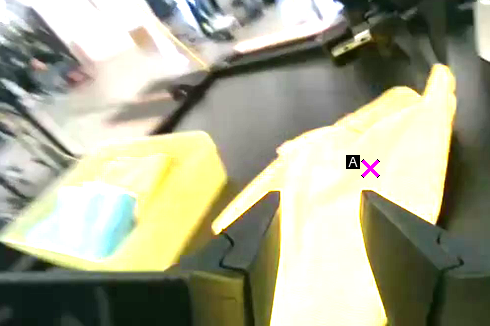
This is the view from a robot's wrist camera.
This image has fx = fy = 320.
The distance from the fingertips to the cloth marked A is 221 mm.
